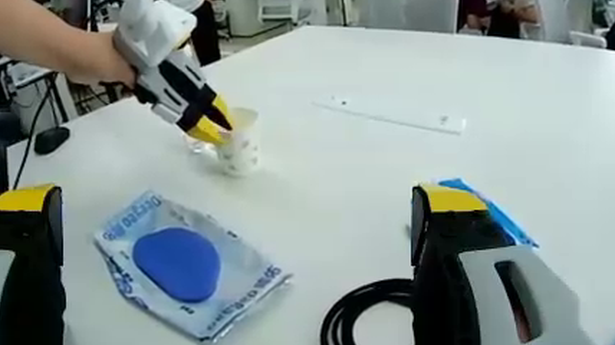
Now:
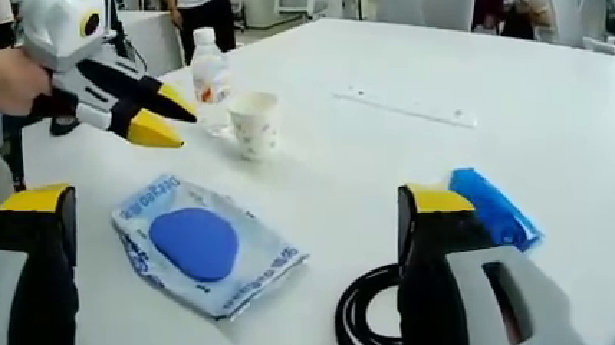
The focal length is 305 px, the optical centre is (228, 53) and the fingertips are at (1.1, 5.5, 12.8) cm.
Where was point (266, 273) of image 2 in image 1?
[249, 294]
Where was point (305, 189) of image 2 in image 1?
[287, 205]
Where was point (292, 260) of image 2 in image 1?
[275, 280]
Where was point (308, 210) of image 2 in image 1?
[290, 227]
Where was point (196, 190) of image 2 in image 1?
[177, 209]
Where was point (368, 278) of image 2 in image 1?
[354, 295]
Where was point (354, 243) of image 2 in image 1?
[339, 259]
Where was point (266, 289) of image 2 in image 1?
[249, 310]
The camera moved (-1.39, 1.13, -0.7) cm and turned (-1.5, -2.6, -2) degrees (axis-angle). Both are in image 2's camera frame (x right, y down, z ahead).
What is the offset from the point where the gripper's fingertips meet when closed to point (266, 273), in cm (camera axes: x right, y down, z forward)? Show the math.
Match in image 1: (249, 294)
Lens distortion: too large to triangulate
Depth ≈ 23.3 cm
Right of the camera ≈ 3.6 cm
Down from the camera ≈ 21.0 cm
From the fingertips = (right, down, depth) - fingertips = (3.6, 21.0, 23.3) - (1.1, 5.5, 12.8) = (2.5, 15.5, 10.5) cm
Would the fingertips close on that exact spot? no
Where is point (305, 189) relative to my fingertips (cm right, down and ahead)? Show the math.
Match in image 1: (287, 205)
Lens distortion: too large to triangulate
Depth ≈ 34.5 cm
Right of the camera ≈ 9.5 cm
Down from the camera ≈ 16.9 cm
From the fingertips = (right, down, depth) - fingertips = (9.5, 16.9, 34.5) - (1.1, 5.5, 12.8) = (8.4, 11.4, 21.7) cm
Would the fingertips close on that exact spot? no
